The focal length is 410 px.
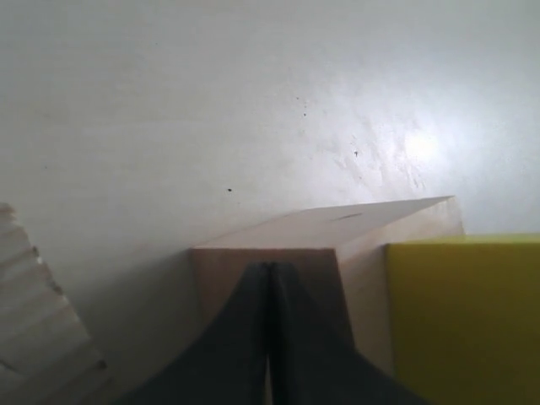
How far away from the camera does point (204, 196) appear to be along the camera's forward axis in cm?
18.1

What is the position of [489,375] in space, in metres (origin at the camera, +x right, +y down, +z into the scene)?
(0.053, 0.046, 0.100)

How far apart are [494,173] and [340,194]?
0.241m

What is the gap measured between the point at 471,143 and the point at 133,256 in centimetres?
32.9

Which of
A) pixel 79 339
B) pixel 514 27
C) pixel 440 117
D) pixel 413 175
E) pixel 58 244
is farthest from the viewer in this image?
pixel 514 27

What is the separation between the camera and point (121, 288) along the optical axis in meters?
0.153

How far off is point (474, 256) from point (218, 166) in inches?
4.53

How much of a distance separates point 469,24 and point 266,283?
1.328 ft

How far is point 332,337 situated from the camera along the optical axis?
8.0 centimetres

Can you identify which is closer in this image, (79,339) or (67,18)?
(79,339)

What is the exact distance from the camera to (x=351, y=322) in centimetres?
11.0

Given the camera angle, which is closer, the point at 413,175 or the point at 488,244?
the point at 488,244

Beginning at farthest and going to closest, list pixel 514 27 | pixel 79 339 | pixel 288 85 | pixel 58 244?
pixel 514 27, pixel 288 85, pixel 58 244, pixel 79 339

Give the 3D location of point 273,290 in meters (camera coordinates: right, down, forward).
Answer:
(0.001, 0.026, 0.099)

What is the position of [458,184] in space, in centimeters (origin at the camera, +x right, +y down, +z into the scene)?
(16.1, 0.1, 35.3)

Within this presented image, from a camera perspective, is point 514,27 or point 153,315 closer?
point 153,315

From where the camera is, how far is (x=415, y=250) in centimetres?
11.5

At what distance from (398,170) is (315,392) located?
24.9 cm

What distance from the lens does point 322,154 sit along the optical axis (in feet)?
0.781

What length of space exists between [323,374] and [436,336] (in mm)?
57

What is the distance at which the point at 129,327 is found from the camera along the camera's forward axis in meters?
0.153

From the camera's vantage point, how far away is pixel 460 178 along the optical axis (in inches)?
14.02

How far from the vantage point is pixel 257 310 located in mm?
89
